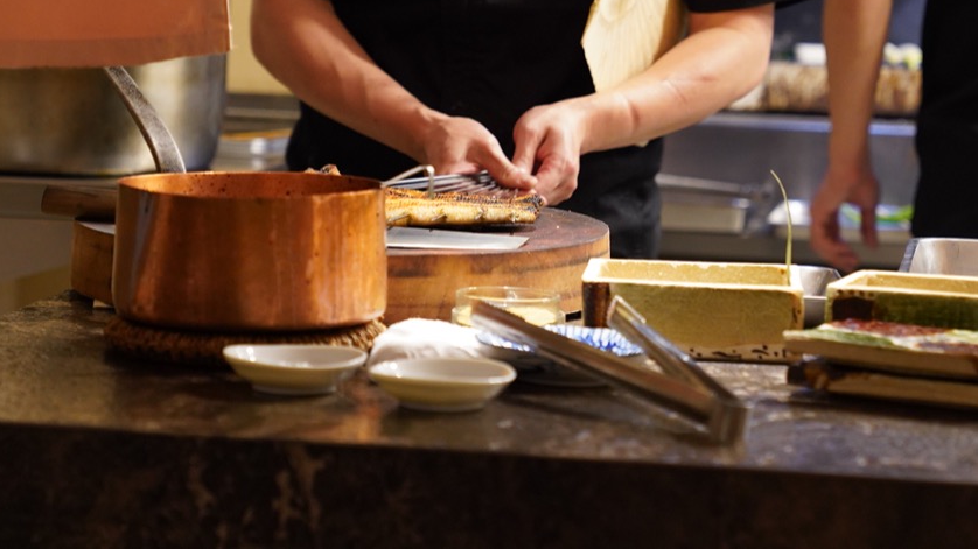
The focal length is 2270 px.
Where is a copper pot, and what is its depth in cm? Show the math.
Position in the image: (250, 251)
Edge pixels: (114, 248), (385, 253)
Size in the image = sqrt((385 - 114)^2 + (253 - 248)^2) = 271 px
True size ≈ 18.2 cm
Depth = focal length * true size / size in the image = 2270 * 18.2 / 271 = 152.5 cm
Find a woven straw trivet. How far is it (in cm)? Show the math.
Position in the image: (216, 343)
Edge pixels: (109, 343), (386, 329)
Size in the image = sqrt((386 - 109)^2 + (343 - 329)^2) = 277 px
True size ≈ 18.8 cm
Depth = focal length * true size / size in the image = 2270 * 18.8 / 277 = 154.1 cm
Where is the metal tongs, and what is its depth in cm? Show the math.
Position in the image: (629, 377)
Edge pixels: (477, 304), (746, 414)
Size in the image = sqrt((746 - 477)^2 + (414 - 304)^2) = 291 px
True size ≈ 18.4 cm
Depth = focal length * true size / size in the image = 2270 * 18.4 / 291 = 143.5 cm
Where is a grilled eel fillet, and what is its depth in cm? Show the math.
Position in the image: (454, 206)
Edge pixels: (309, 169), (538, 211)
Size in the image = sqrt((538 - 309)^2 + (211 - 169)^2) = 233 px
True size ≈ 19.3 cm
Depth = focal length * true size / size in the image = 2270 * 19.3 / 233 = 188.0 cm
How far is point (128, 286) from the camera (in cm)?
155.3
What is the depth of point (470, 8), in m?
2.480
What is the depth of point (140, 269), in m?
1.542
